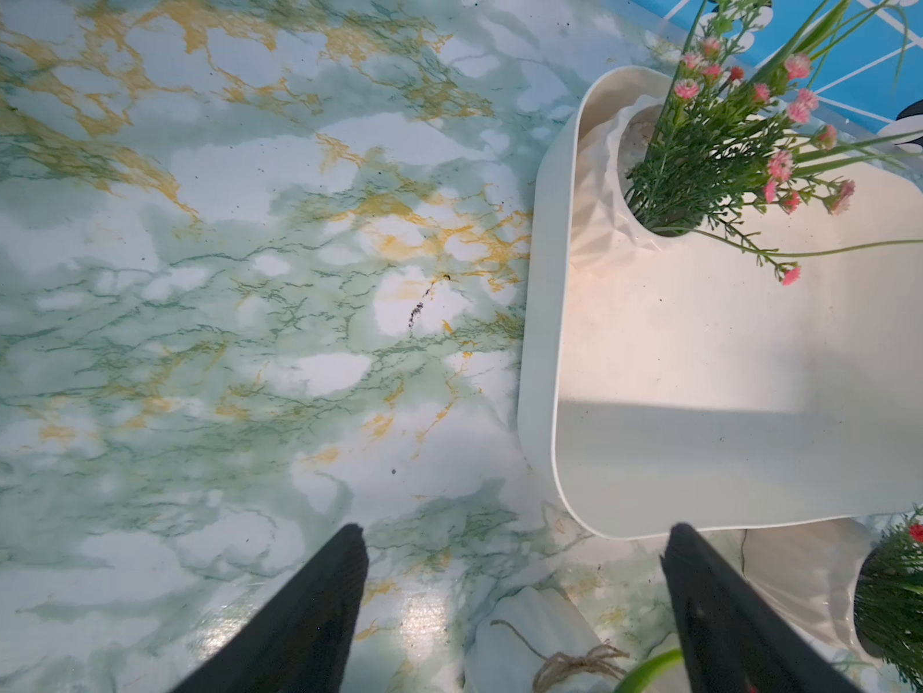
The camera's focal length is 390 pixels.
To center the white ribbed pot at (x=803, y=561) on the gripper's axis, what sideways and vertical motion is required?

right 229 millimeters, down 201 millimeters

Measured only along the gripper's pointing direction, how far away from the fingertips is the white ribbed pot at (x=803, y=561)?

128 millimeters

